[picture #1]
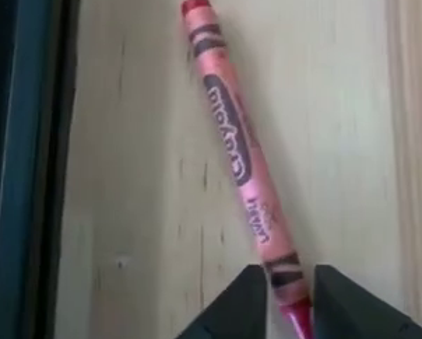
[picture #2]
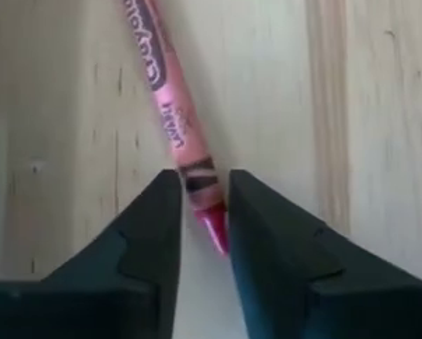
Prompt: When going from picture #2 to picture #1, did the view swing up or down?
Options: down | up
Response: up

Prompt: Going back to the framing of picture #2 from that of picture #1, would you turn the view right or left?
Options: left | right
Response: right

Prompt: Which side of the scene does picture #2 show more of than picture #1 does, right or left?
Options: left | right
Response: right

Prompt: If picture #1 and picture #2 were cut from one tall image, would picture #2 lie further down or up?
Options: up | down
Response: down

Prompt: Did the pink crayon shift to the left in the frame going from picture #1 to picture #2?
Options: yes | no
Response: yes

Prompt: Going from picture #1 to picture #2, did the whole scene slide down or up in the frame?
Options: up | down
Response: up

